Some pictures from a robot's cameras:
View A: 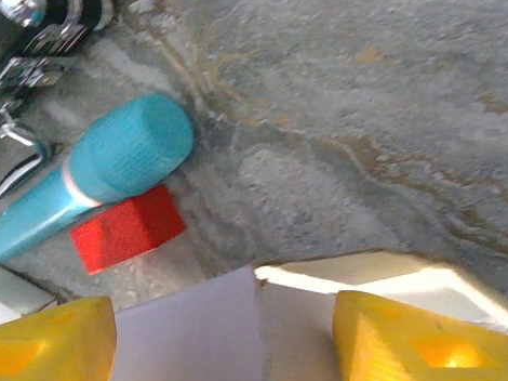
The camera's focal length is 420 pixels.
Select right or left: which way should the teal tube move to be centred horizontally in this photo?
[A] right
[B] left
[A]
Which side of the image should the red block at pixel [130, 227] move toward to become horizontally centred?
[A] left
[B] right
[B]
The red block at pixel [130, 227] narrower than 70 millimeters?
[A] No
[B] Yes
[B]
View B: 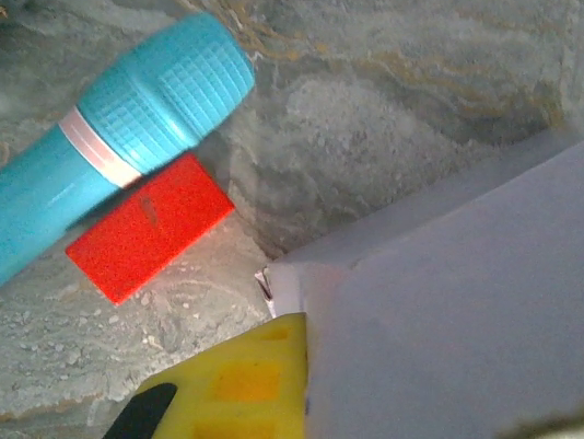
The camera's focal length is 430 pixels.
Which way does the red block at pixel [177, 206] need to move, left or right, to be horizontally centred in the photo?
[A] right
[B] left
[A]
